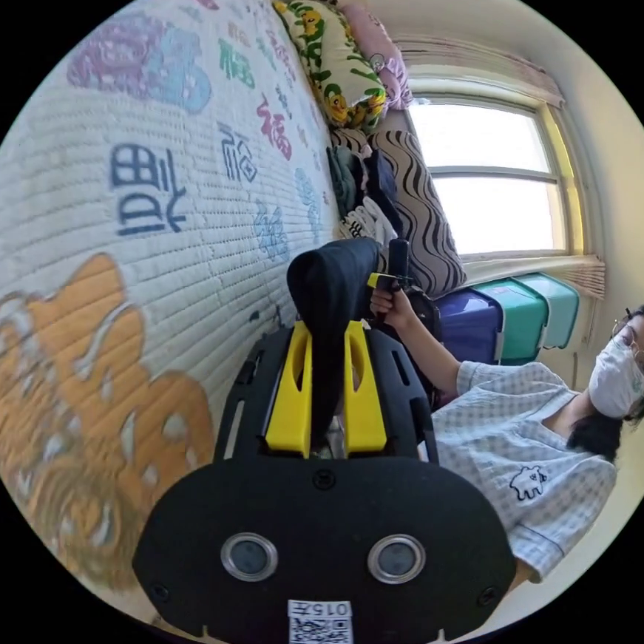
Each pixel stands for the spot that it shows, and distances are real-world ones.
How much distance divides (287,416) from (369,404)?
3.1 cm

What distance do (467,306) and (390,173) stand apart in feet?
2.263

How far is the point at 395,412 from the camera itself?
0.069 meters

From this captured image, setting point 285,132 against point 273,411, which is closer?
point 273,411

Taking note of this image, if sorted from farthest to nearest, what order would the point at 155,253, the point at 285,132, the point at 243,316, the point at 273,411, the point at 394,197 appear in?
the point at 394,197 > the point at 285,132 > the point at 243,316 > the point at 155,253 > the point at 273,411

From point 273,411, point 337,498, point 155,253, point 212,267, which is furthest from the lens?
point 212,267

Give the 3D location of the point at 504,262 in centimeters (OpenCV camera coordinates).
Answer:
(117.0, -37.9, 98.4)

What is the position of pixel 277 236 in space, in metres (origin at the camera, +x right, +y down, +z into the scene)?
(-0.056, -0.107, 0.244)

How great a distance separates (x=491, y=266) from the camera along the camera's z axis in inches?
39.27

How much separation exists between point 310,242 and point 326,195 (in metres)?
0.263

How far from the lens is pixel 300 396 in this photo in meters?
0.078

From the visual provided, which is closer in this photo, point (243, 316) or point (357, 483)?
point (357, 483)

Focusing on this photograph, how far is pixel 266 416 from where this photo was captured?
0.070m

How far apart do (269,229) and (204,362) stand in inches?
6.54

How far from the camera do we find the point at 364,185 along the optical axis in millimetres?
674

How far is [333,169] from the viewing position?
65.6cm

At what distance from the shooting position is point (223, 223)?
0.154 metres

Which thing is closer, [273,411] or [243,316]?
[273,411]

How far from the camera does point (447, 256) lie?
938 mm

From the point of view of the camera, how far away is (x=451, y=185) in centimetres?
112.0

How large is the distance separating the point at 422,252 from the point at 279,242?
0.943 metres

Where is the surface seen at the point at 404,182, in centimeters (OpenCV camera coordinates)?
(41.6, -70.6, 85.8)

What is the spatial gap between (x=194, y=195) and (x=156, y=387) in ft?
0.443
